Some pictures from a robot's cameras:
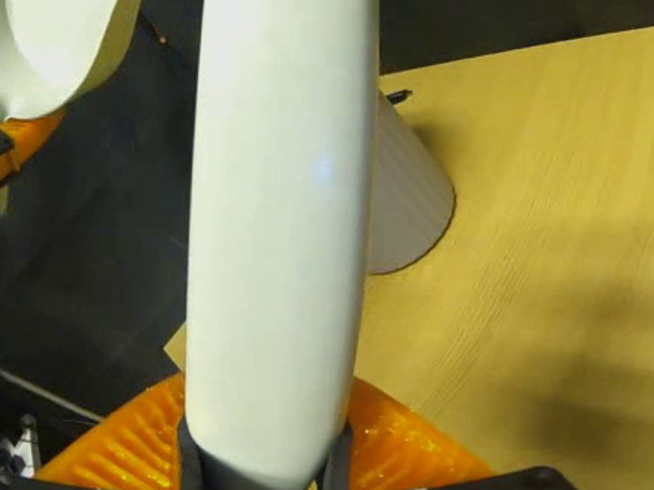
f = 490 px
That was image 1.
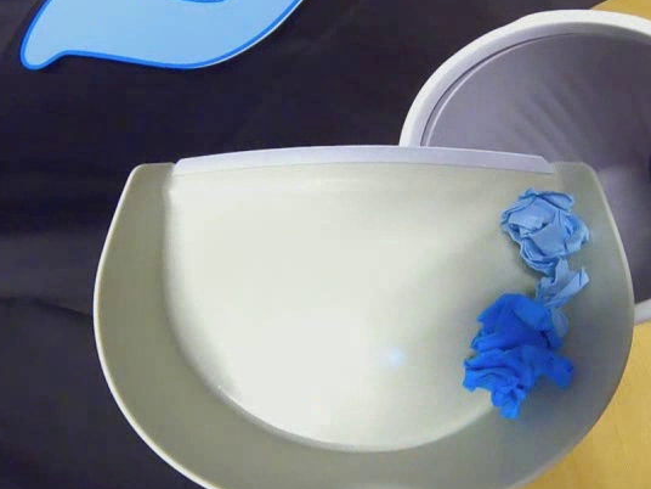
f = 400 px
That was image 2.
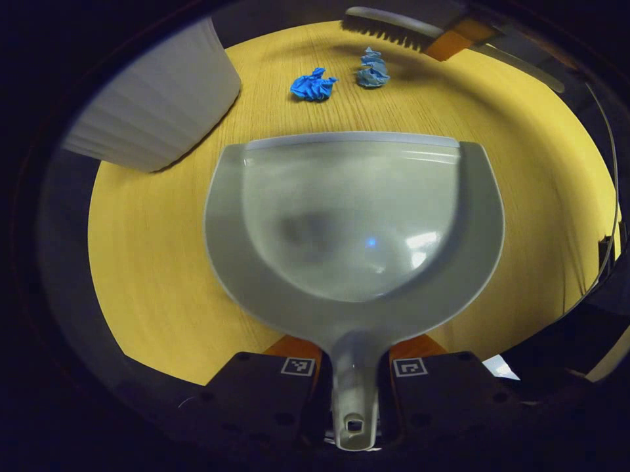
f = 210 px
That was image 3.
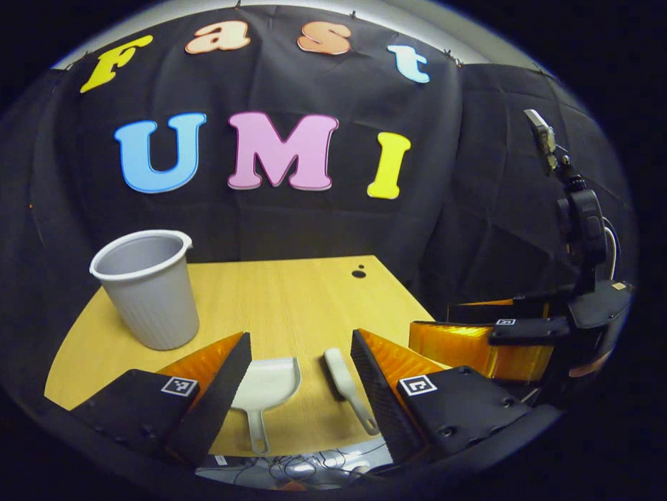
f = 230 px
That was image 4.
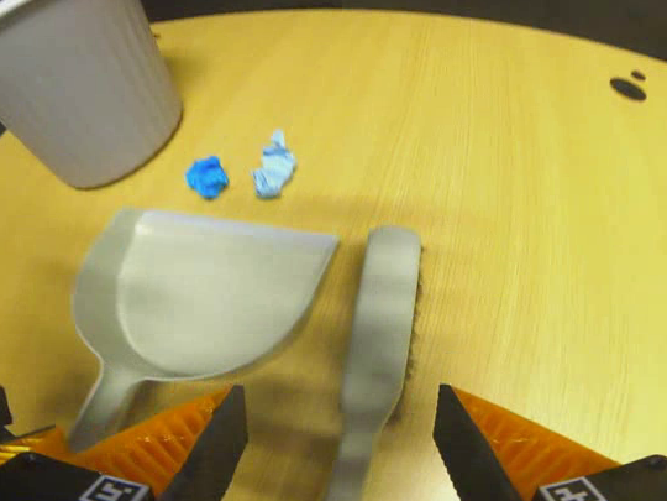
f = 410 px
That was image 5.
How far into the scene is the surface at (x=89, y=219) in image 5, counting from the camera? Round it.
Roughly 39 centimeters.
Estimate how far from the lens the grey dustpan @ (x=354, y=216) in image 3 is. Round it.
I'd say 16 centimeters.
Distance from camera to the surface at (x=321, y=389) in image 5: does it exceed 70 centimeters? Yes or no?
no
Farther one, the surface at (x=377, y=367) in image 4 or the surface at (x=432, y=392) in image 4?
The surface at (x=377, y=367) in image 4, I'd say.
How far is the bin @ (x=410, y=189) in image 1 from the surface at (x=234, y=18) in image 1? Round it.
Straight line: 60 centimeters.
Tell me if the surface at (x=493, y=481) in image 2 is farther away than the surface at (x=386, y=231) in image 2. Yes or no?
no
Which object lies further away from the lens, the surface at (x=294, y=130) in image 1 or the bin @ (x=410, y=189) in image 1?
My answer is the bin @ (x=410, y=189) in image 1.
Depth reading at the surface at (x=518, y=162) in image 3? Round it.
That's 13 centimeters.
